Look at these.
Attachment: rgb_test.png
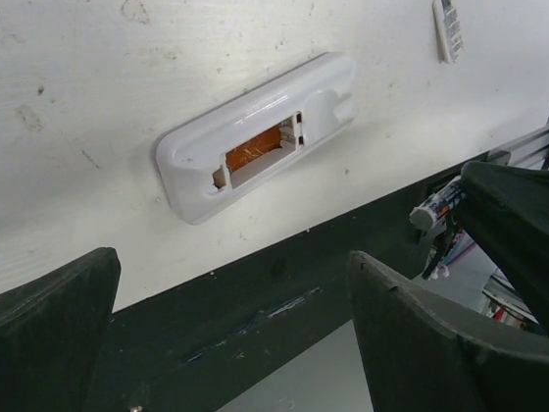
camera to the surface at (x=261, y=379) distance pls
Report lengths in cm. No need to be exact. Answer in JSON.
{"estimate_cm": 35}

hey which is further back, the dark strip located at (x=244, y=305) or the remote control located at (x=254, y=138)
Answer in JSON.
{"estimate": "dark strip"}

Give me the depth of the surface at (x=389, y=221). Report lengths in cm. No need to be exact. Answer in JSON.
{"estimate_cm": 40}

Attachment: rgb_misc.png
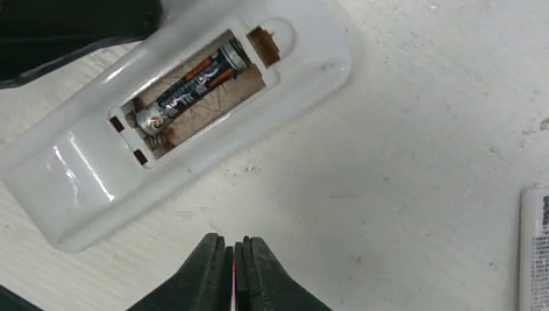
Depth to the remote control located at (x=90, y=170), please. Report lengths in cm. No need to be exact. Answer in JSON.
{"estimate_cm": 19}

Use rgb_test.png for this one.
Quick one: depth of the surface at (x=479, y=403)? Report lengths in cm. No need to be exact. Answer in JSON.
{"estimate_cm": 7}

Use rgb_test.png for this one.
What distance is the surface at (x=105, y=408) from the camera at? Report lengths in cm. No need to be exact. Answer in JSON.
{"estimate_cm": 24}

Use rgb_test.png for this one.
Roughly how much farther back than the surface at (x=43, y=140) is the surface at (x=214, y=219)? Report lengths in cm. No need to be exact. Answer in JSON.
{"estimate_cm": 8}

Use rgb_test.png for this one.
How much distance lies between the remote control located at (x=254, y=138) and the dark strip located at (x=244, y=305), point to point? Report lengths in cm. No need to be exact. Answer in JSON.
{"estimate_cm": 13}

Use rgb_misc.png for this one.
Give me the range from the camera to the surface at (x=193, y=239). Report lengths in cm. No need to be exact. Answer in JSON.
{"estimate_cm": 20}

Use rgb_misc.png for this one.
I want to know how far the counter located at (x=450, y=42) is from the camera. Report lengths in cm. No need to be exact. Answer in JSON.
{"estimate_cm": 18}

